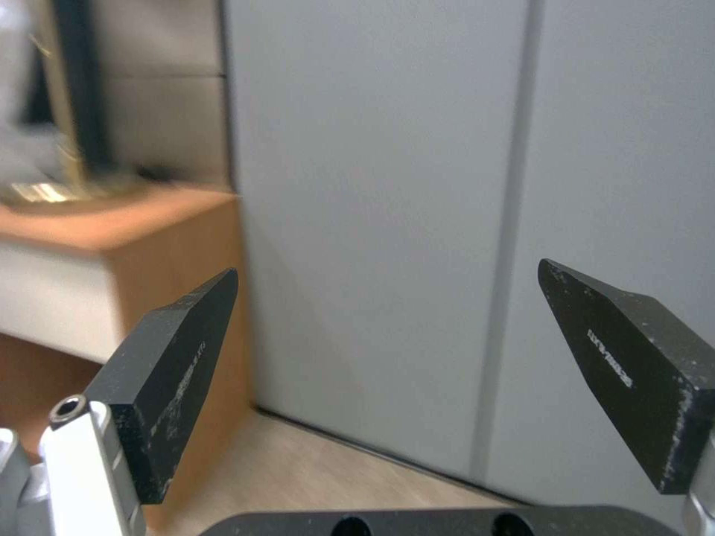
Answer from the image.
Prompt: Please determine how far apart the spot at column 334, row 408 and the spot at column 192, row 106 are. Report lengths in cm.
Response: 60 centimeters.

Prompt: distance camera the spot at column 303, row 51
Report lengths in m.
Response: 0.67 meters.

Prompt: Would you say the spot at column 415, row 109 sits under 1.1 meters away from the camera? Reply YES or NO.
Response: YES.

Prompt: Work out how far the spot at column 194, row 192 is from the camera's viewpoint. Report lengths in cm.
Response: 78 centimeters.

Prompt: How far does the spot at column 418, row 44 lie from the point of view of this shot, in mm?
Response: 603 millimeters.

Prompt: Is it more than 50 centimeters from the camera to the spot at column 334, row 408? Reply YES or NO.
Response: YES.

